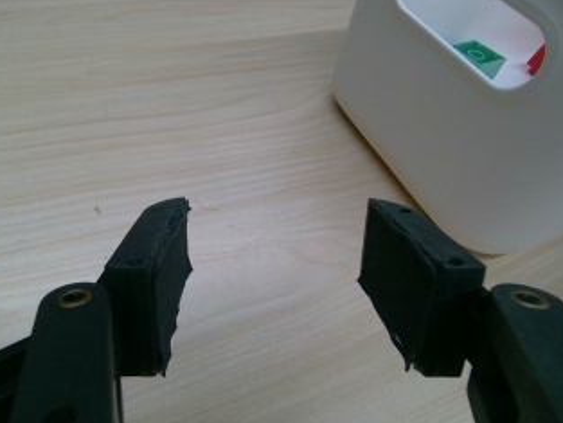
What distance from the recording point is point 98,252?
18.0cm

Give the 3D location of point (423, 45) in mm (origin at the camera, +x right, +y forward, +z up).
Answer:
(68, 194, 80)

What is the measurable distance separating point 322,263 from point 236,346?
6.2 centimetres

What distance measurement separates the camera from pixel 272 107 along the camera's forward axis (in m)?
0.27

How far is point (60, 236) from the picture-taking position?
181 mm

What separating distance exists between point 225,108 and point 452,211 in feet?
0.50

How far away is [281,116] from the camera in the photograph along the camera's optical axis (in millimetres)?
267

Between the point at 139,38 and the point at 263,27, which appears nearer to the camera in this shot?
the point at 139,38

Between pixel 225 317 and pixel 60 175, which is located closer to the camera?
pixel 225 317

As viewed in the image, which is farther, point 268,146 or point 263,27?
point 263,27

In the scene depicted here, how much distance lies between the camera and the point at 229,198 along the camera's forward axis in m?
0.22

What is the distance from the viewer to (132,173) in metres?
0.21

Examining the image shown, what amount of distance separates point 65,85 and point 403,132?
0.698ft

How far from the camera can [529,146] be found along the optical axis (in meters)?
0.17

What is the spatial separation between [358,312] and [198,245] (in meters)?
0.09

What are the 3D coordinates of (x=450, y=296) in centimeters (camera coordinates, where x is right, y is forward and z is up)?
(3.1, 7.6, -1.6)

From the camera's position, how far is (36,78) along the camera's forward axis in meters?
0.24
